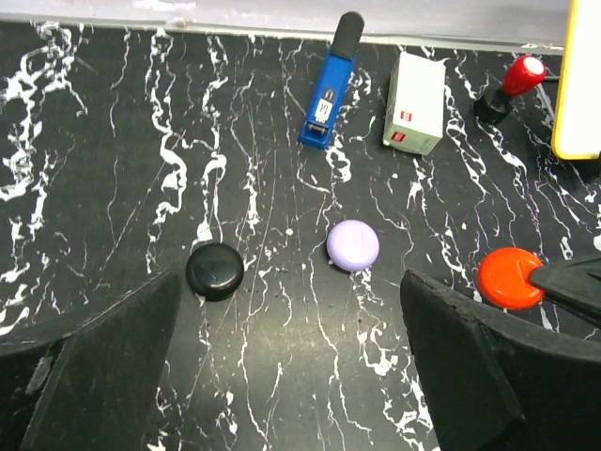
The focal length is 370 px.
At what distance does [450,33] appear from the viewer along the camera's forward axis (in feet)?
1.71

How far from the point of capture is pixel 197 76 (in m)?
0.41

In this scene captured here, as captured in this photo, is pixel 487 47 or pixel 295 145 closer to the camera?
pixel 295 145

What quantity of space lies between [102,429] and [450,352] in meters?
0.09

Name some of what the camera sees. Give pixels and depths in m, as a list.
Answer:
- blue stapler [329,89]: 0.376 m
- black puck [215,271]: 0.310 m
- white box [414,114]: 0.387 m
- red-topped stamp [511,85]: 0.408 m
- lilac puck [353,245]: 0.338 m

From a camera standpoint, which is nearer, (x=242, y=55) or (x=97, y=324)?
(x=97, y=324)

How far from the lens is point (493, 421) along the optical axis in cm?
7.9

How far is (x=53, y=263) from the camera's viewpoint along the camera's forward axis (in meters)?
0.31

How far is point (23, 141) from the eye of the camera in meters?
0.34

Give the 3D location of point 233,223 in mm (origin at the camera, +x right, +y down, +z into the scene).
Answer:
(-57, -5, 350)

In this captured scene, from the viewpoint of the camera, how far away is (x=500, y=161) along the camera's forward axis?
1.421ft

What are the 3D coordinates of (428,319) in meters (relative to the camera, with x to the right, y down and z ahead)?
(0.043, 0.029, 0.118)

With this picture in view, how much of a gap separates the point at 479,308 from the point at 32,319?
12.89 inches

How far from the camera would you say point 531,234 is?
40.2cm

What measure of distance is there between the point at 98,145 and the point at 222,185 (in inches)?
4.99

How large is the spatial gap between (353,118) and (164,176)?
21.7 centimetres

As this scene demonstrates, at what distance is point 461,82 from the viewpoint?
1.550ft

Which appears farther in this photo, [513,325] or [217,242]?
[217,242]
